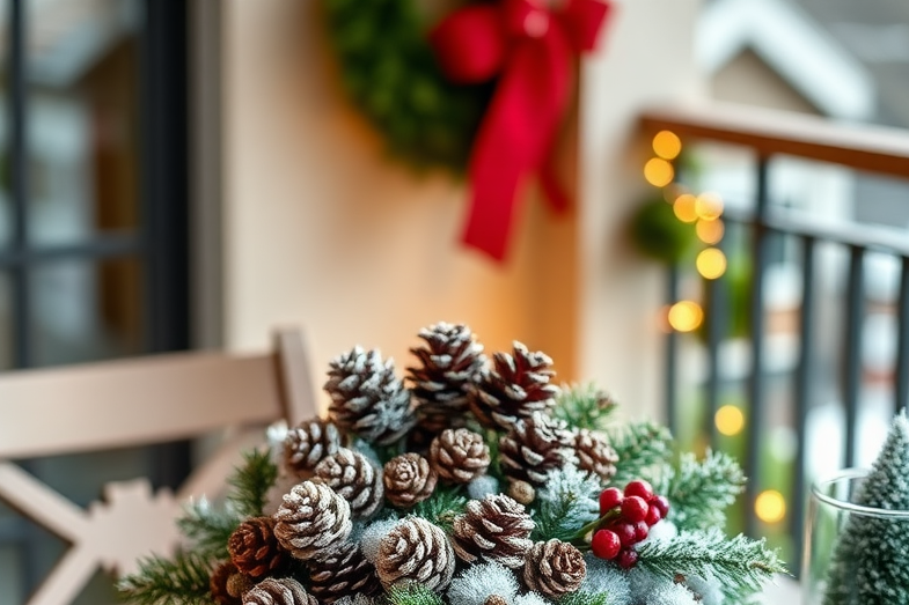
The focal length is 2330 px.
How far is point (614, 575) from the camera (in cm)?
138.8
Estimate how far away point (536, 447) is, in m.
1.418
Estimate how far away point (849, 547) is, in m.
1.468
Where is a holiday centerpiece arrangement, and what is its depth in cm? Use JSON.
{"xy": [464, 584], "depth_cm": 134.5}
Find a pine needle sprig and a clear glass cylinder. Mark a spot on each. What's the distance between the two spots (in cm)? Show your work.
Pine needle sprig: at (712, 558), depth ≈ 139.4 cm
Clear glass cylinder: at (886, 581), depth ≈ 145.8 cm
Offset across the image ≈ 11.8 cm
Depth offset = 145.8 - 139.4 = 6.4 cm
Distance = √(offset across the image² + depth offset²) = √(11.8² + 6.4²) = 13.4 cm
